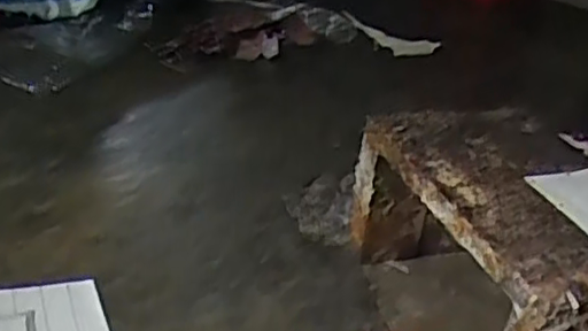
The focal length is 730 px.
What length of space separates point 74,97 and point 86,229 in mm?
368

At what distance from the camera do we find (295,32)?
1401 millimetres

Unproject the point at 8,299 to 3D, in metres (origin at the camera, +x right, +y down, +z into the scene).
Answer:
(-0.278, 0.131, 0.709)

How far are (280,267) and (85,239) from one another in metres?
0.22

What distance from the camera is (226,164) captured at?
3.421 feet

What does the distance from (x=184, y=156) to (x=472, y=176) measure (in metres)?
0.49

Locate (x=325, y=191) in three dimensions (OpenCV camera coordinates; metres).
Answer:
(0.042, 0.035, 0.970)

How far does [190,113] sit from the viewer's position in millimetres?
1147

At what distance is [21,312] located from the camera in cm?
69.6

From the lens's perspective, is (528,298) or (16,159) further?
(16,159)

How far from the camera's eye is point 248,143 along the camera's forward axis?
3.637 feet

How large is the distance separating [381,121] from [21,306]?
1.314ft

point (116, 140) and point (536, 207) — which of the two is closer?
point (536, 207)

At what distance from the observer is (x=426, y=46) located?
1.54m

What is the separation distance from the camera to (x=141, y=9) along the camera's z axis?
1364mm

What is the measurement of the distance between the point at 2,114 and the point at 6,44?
0.586ft

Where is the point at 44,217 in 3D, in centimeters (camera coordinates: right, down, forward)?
(-29.2, 6.1, 85.3)

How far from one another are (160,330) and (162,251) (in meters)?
0.14

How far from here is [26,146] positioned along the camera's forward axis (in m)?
1.01

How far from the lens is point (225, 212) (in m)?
0.91

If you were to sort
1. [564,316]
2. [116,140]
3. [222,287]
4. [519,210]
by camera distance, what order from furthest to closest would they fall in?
[116,140] > [222,287] > [519,210] > [564,316]

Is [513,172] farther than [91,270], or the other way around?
[91,270]

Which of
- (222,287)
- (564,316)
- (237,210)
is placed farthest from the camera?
(237,210)
